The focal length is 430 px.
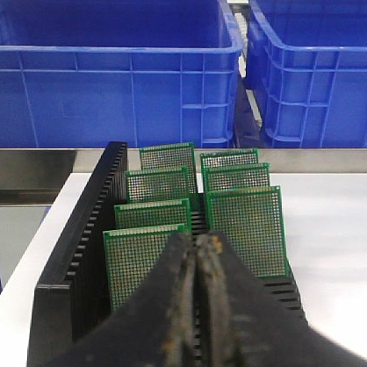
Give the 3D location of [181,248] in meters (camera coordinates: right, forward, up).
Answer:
(0.000, 0.102, -0.015)

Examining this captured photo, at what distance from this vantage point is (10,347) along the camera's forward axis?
34.6cm

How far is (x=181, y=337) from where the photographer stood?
69mm

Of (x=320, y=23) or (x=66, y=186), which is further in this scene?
(x=320, y=23)

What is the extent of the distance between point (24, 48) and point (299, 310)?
1.388ft

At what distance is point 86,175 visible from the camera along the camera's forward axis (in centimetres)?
60.0

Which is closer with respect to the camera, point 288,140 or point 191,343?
point 191,343

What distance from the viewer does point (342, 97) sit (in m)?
0.558

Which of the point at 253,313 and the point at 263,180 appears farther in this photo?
the point at 263,180

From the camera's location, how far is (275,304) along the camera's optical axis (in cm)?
7.9

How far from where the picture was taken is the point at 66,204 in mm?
531

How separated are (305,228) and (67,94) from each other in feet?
1.106

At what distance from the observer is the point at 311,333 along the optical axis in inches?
2.65

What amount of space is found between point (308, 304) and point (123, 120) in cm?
33.1

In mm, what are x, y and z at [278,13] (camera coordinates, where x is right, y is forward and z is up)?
(170, 759, 303)

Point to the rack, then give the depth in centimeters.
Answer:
(76,279), 27.3 centimeters

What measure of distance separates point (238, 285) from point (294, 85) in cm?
50.6

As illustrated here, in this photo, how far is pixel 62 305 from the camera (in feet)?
0.869
